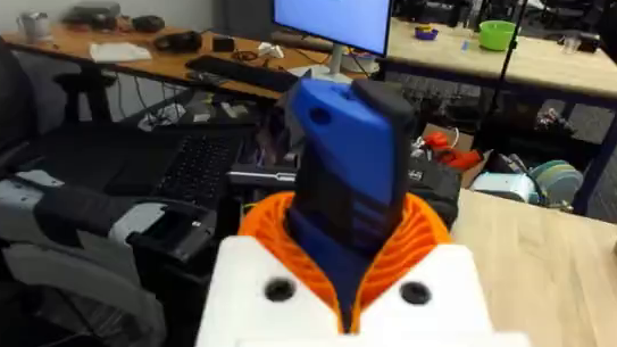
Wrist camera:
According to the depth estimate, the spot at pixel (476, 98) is 121.3 inches from the camera.
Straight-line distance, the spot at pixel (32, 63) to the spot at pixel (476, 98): 108.2 inches.
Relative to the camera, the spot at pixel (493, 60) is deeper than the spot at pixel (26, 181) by 66.1 inches.
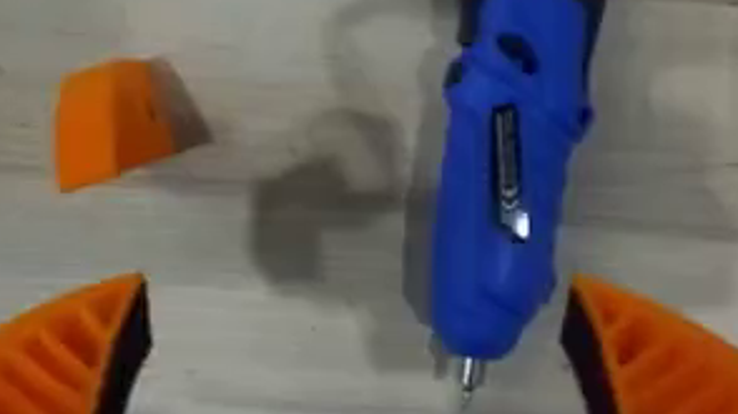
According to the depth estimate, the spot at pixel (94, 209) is 15.0 inches from the camera.
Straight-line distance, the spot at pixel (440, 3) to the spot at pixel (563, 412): 7.0 inches.
